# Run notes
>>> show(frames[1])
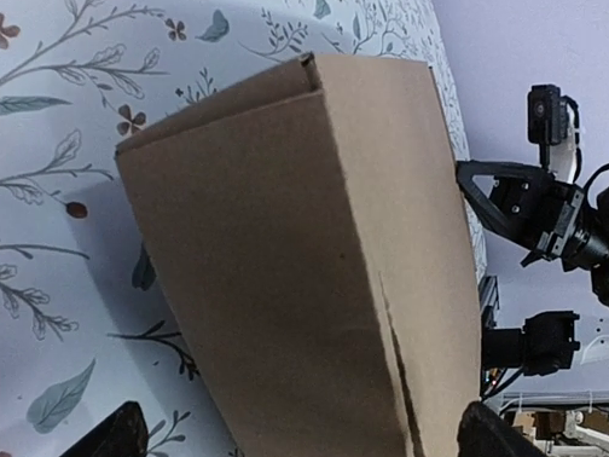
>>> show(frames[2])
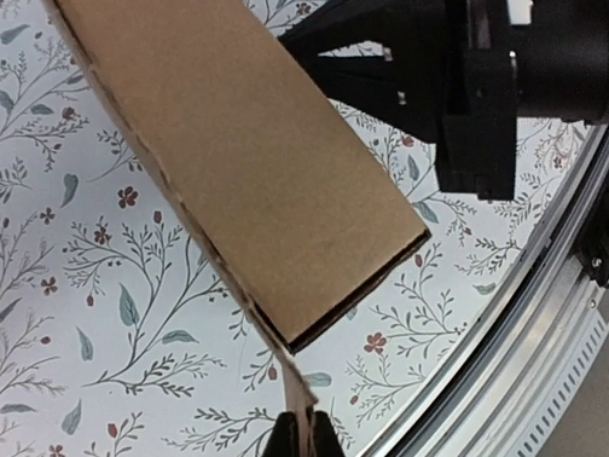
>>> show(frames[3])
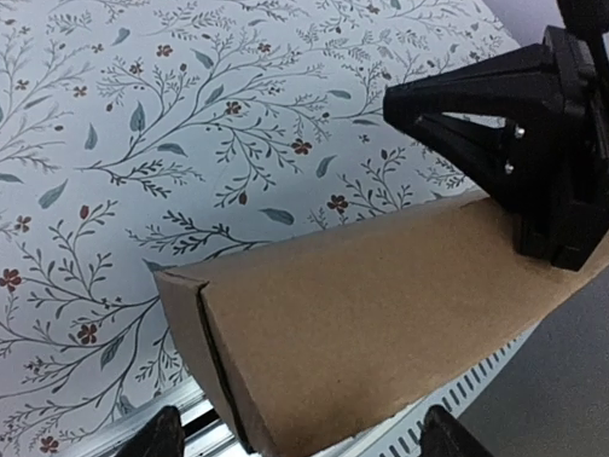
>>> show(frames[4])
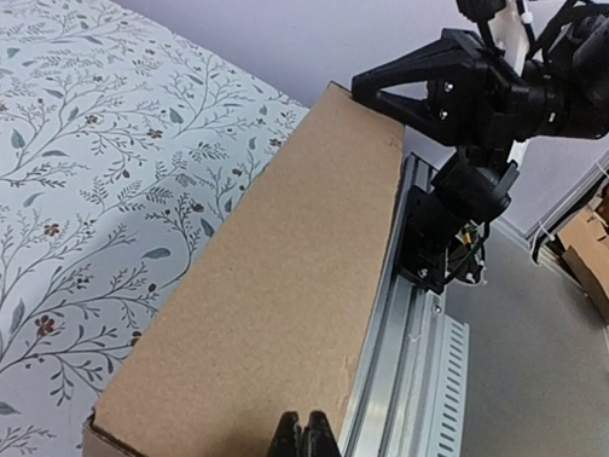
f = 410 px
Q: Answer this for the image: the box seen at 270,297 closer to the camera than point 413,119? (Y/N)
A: Y
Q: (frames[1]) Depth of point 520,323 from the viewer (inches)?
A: 29.9 inches
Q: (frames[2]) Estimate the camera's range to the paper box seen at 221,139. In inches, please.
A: 4.9 inches
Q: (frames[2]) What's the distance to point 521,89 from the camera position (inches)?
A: 4.4 inches
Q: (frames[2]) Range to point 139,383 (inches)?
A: 10.9 inches
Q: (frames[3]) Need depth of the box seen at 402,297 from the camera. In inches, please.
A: 5.3 inches
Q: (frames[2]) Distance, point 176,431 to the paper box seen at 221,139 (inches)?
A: 9.7 inches
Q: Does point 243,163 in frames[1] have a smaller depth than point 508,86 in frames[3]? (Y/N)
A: Y
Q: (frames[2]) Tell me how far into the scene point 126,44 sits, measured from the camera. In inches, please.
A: 5.0 inches
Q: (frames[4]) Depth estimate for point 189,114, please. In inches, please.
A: 19.2 inches
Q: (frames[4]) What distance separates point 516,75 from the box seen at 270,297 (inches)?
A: 7.9 inches
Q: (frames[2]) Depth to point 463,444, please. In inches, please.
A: 12.7 inches
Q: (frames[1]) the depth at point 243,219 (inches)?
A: 3.5 inches
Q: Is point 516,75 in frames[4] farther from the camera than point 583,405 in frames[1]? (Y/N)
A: N
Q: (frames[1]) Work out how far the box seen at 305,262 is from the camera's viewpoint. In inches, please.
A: 3.4 inches
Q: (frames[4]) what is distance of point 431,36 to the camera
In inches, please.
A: 22.8 inches
